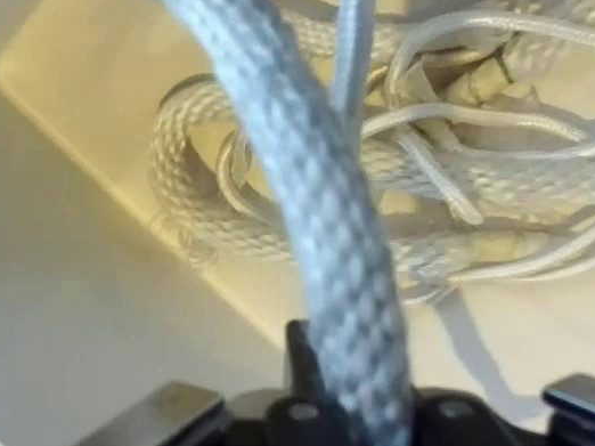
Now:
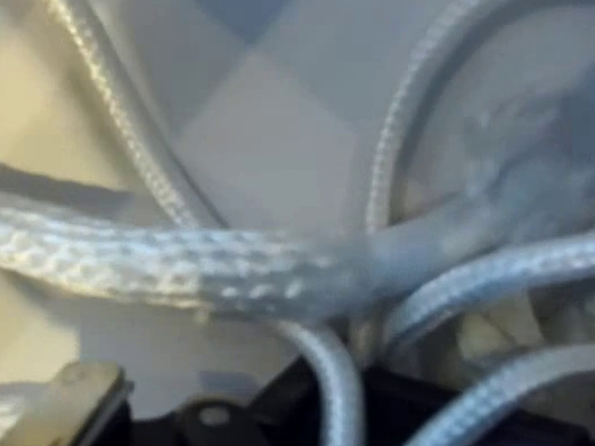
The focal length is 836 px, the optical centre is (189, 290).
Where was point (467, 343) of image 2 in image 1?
[454, 92]
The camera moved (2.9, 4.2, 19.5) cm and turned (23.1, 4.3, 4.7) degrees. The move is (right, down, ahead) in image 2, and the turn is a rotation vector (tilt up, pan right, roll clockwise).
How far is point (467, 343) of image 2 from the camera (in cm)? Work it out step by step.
Match in image 1: (454, 92)
Lens distortion: small
Without the rotation = (454, 92) rotated by (-23.1, -4.3, -4.7) degrees = (379, 416)
Disparity in x = 379 − 467 = -88 px
Pixels from centre = 379 − 189 = 190 px
Depth = (focal length × move right − pixels from centre × move ahead) ÷ disparity = (836 × 2.9 − 190 × 19.5) ÷ (-88) = (2424.4 − 3705) ÷ (-88) = -1280.6 ÷ (-88) = 14.6 cm
